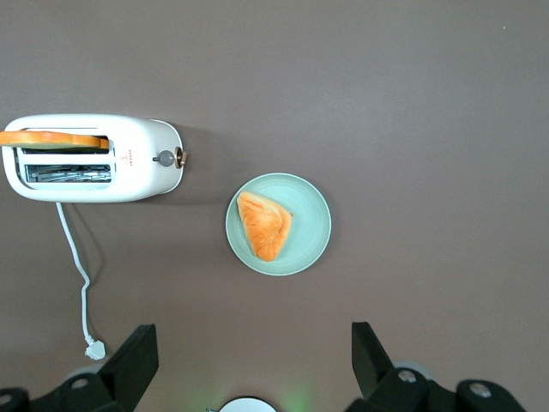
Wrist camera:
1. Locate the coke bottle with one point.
No coke bottle in view.
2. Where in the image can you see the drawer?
Not visible.
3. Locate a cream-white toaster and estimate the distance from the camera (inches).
<138, 176>, 18.8 inches
